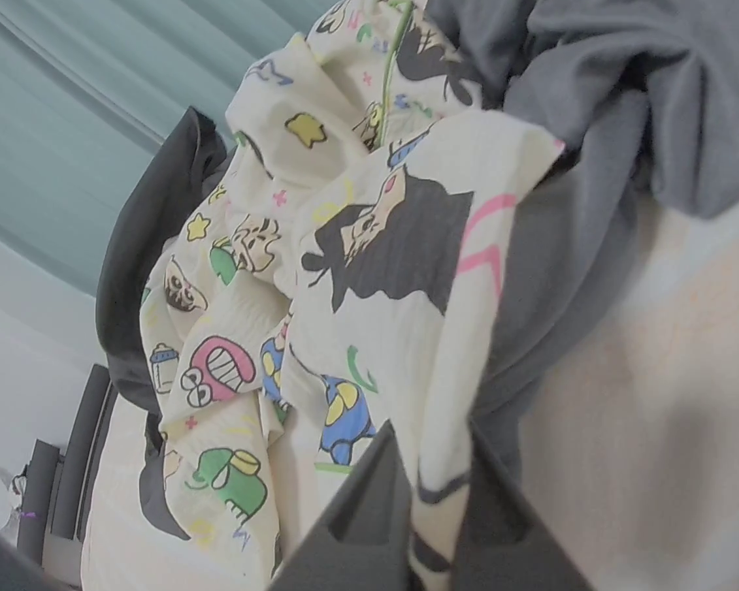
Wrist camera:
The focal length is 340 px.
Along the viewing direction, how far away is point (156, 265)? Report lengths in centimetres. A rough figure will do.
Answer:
26cm
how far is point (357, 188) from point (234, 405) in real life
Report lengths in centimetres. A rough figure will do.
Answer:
15cm
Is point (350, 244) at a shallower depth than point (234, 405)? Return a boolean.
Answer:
true
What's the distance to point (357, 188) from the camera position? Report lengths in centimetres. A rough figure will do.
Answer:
11cm
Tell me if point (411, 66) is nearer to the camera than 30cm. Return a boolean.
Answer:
true
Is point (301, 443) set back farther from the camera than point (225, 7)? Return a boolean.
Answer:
false
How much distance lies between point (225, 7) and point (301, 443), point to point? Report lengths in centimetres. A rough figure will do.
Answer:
145cm
